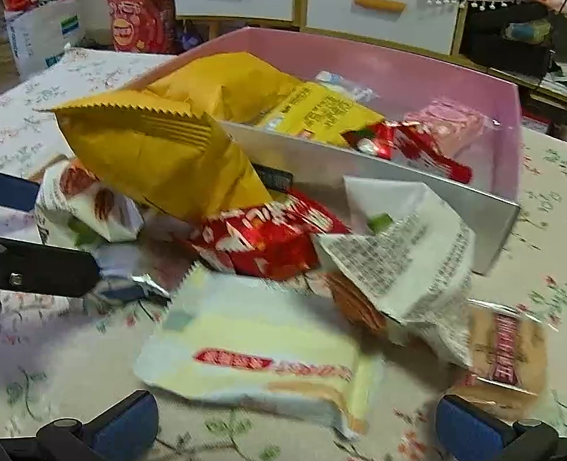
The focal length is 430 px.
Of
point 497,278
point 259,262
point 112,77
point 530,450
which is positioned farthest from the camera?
point 112,77

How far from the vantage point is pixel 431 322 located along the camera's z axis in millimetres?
137

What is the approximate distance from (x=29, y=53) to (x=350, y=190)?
1731mm

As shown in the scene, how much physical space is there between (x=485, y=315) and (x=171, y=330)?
12.5cm

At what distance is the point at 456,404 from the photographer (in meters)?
0.109

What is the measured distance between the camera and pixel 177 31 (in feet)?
4.259

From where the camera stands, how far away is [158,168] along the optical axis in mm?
152

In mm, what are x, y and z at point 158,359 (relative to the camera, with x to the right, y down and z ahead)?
(-47, 47, 150)

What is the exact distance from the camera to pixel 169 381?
0.468ft

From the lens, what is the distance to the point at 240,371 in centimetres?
14.5

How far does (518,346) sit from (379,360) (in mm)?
57

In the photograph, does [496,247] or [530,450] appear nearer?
[530,450]

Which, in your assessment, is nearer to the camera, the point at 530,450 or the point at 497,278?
the point at 530,450

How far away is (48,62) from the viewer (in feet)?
4.711

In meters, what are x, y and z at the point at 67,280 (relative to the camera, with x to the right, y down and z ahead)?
(-0.084, 0.017, 0.151)

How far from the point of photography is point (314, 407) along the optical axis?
137 mm

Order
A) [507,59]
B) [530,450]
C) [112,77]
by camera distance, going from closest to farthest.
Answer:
[530,450] → [112,77] → [507,59]

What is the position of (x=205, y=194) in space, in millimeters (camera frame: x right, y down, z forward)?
(-33, -15, 179)

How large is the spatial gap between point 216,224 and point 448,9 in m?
0.919

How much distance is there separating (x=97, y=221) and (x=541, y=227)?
252mm

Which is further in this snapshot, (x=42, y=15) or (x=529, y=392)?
(x=42, y=15)

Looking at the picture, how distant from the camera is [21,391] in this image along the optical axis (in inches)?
5.93

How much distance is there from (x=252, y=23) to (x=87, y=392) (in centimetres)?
111.2
